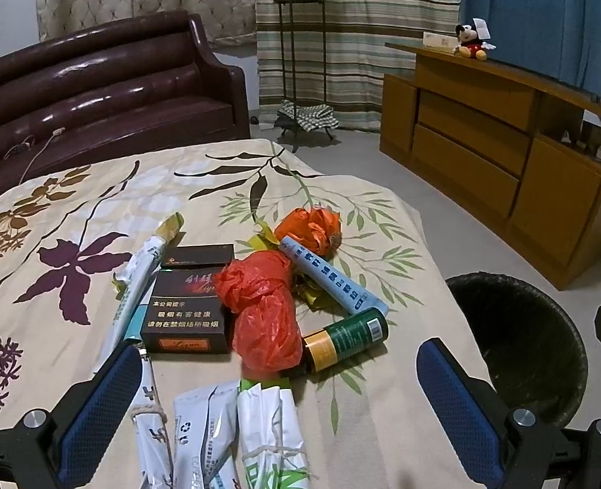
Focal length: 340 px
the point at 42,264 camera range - 26.8 centimetres
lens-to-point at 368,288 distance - 25.0 centimetres
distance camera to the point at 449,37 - 132.4 centimetres
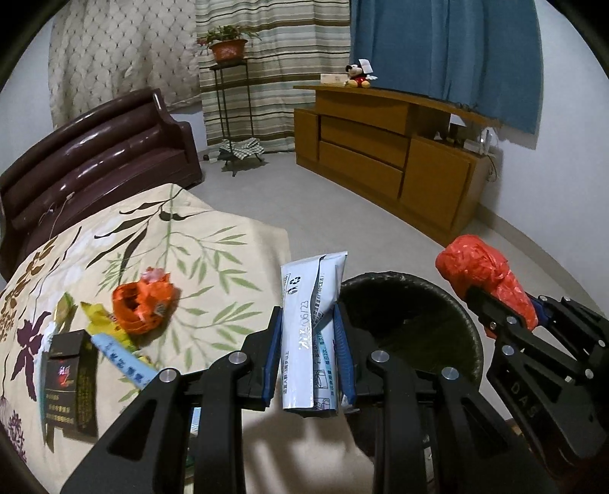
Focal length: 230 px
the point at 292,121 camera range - 188.3 centimetres
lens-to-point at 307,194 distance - 147.8 centimetres
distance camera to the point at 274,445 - 9.4 centimetres
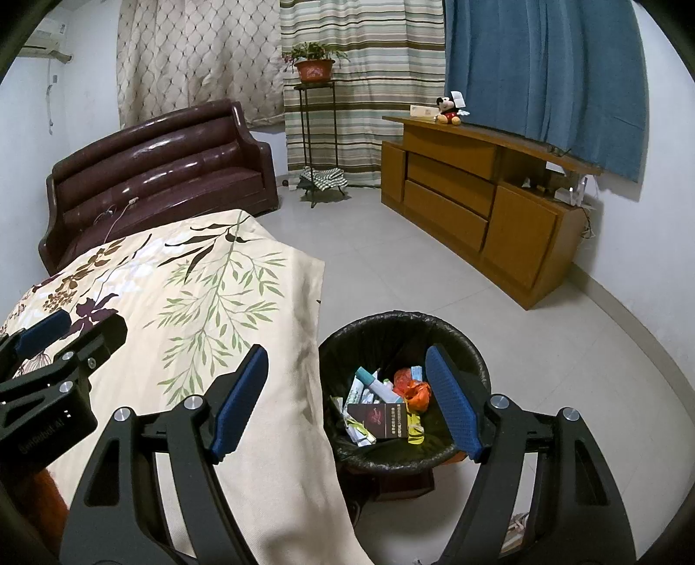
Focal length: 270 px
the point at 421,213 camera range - 158.0 centimetres
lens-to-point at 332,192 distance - 223.5 centimetres
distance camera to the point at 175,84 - 146.3 centimetres
